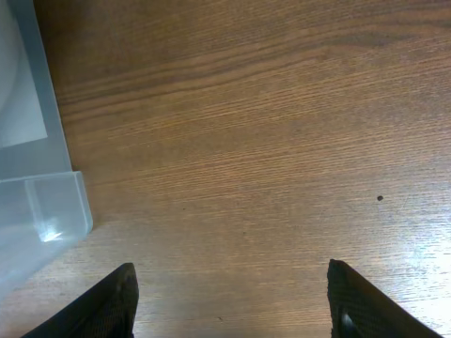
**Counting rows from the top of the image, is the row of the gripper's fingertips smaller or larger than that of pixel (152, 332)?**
Smaller

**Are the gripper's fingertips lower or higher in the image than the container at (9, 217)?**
Lower

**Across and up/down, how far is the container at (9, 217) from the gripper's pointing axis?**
22.2 centimetres left; 10.4 centimetres down

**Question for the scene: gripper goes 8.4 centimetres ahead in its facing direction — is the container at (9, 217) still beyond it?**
Yes

